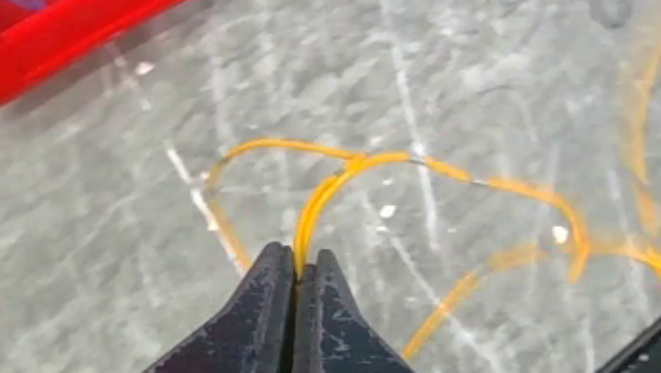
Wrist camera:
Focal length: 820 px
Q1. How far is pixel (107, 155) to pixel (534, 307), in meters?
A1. Estimated: 0.236 meters.

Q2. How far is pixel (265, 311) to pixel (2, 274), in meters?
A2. Estimated: 0.281 meters.

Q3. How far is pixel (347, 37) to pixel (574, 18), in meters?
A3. Estimated: 0.158 meters.

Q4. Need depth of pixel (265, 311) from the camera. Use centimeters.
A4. About 10.8 centimeters from the camera.

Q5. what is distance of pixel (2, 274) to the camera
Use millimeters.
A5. Its depth is about 355 millimeters.

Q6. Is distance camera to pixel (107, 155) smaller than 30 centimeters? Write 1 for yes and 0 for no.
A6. 0

